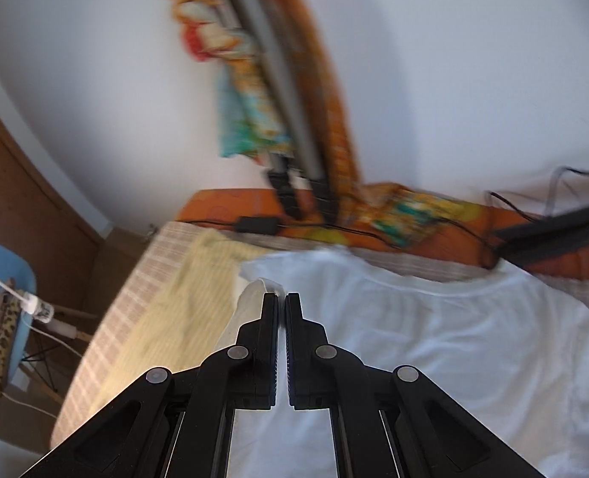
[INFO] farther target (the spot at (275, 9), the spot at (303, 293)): The spot at (303, 293)
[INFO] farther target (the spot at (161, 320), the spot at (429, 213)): The spot at (161, 320)
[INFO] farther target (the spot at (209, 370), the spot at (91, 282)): The spot at (91, 282)
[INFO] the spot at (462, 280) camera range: 201 mm
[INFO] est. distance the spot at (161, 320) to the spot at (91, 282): 1073 mm
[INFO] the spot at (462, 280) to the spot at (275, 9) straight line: 268 mm
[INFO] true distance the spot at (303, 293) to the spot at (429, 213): 154 mm
